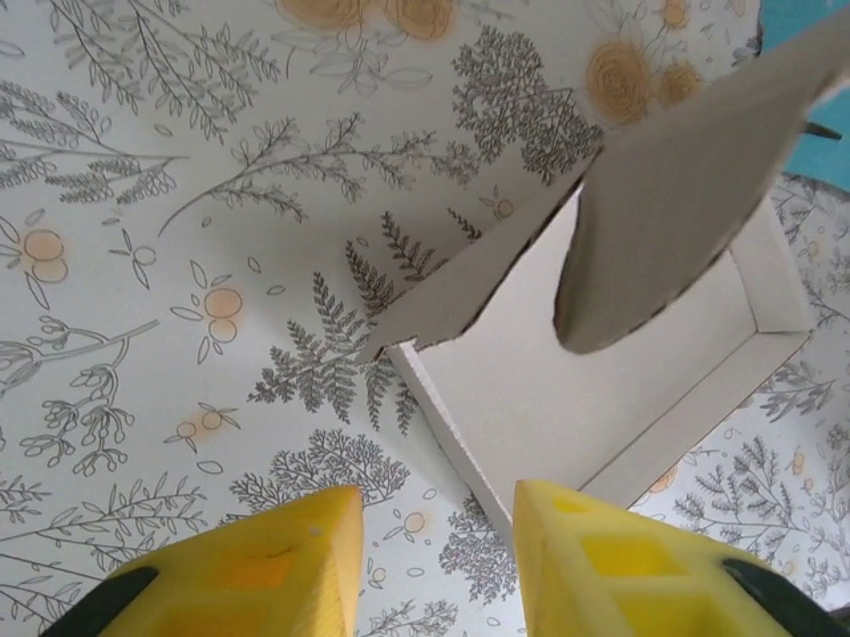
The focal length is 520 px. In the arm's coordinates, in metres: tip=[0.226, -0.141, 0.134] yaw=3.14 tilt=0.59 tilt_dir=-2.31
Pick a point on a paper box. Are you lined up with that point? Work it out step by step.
Paper box: pixel (514, 377)
Where the gripper would land: (311, 401)
Gap right in the picture ≈ 0.092 m
Gap up in the picture ≈ 0.003 m
Picture right, in the arm's axes = (cos(yaw), sin(yaw)) = (cos(3.14), sin(3.14)) = (-1.000, 0.002)
Picture up, in the arm's axes = (-sin(yaw), cos(yaw)) = (-0.002, -1.000)
Move = gap right × picture right + gap up × picture up = 0.092 × (-1.000, 0.002) + 0.003 × (-0.002, -1.000) = (-0.092, -0.003) m
Target = tip + move = (0.226, -0.141) + (-0.092, -0.003) = (0.134, -0.144) m
Length of the move = √((-0.092)² + (-0.003)²) = 0.092 m
Lined up (within 0.02 m)? 0.092 ≥ 0.02, so no
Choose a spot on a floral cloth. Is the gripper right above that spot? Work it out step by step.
Floral cloth: pixel (234, 175)
Where the gripper would land: (311, 401)
Gap right in the picture ≈ -0.027 m
Gap up in the picture ≈ 0.086 m
Picture right, in the arm's axes = (cos(yaw), sin(yaw)) = (cos(3.14), sin(3.14)) = (-1.000, 0.002)
Picture up, in the arm's axes = (-sin(yaw), cos(yaw)) = (-0.002, -1.000)
Move = gap right × picture right + gap up × picture up = -0.027 × (-1.000, 0.002) + 0.086 × (-0.002, -1.000) = (0.027, -0.086) m
Target = tip + move = (0.226, -0.141) + (0.027, -0.086) = (0.253, -0.227) m
Length of the move = √(0.027² + (-0.086)²) = 0.090 m
Lined up (within 0.02 m)? 0.090 ≥ 0.02, so no
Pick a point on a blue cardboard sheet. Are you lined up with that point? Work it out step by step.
Blue cardboard sheet: pixel (818, 158)
Where the gripper would land: (311, 401)
Gap right in the picture ≈ 0.286 m
Gap up in the picture ≈ 0.117 m
Picture right, in the arm's axes = (cos(yaw), sin(yaw)) = (cos(3.14), sin(3.14)) = (-1.000, 0.002)
Picture up, in the arm's axes = (-sin(yaw), cos(yaw)) = (-0.002, -1.000)
Move = gap right × picture right + gap up × picture up = 0.286 × (-1.000, 0.002) + 0.117 × (-0.002, -1.000) = (-0.286, -0.116) m
Target = tip + move = (0.226, -0.141) + (-0.286, -0.116) = (-0.060, -0.257) m
Length of the move = √((-0.286)² + (-0.116)²) = 0.309 m
Lined up (within 0.02 m)? 0.309 ≥ 0.02, so no
